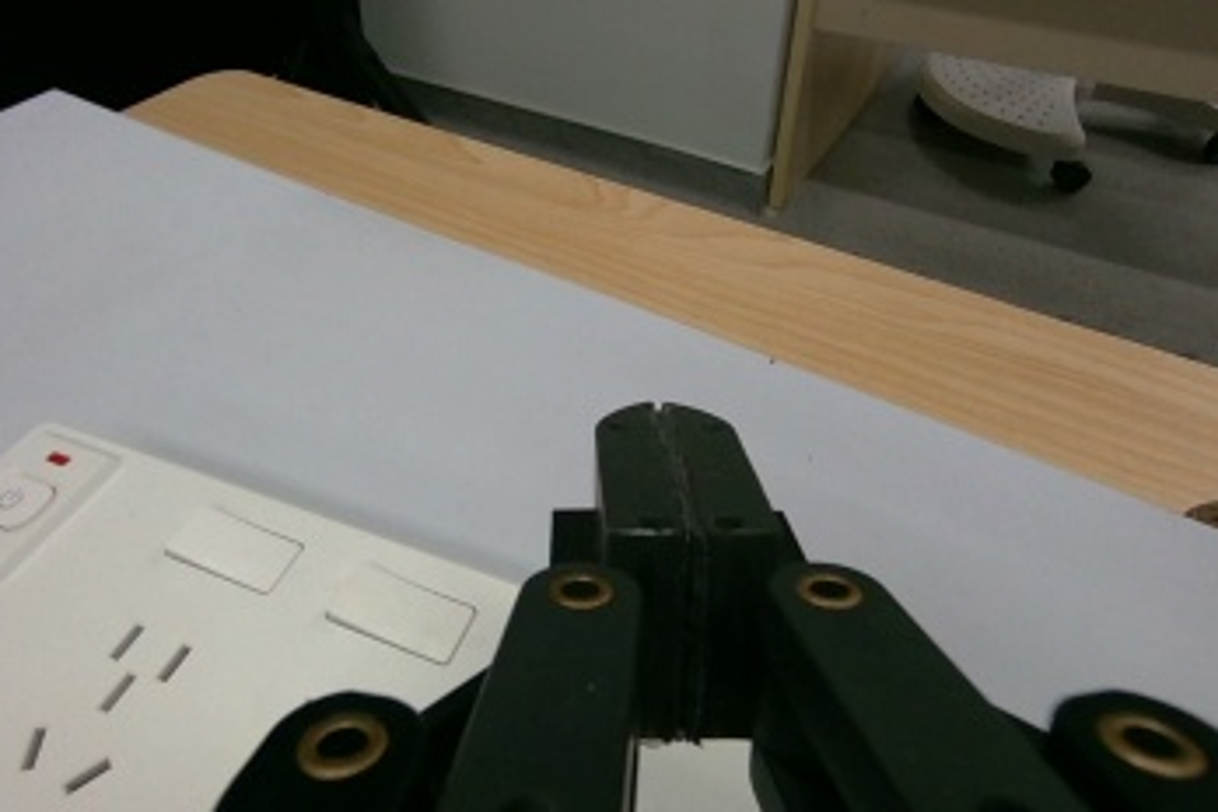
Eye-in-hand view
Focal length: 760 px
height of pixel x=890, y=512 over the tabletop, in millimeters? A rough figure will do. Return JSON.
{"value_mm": 0}
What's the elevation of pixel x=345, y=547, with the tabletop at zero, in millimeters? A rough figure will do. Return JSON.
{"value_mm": 26}
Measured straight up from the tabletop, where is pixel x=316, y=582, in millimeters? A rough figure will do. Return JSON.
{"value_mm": 26}
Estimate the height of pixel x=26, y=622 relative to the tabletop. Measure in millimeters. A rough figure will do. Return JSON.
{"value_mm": 26}
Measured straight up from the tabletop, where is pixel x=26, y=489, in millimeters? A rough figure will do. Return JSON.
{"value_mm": 28}
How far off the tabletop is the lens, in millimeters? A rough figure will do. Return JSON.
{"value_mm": 169}
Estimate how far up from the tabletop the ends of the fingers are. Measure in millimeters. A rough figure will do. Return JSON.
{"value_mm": 81}
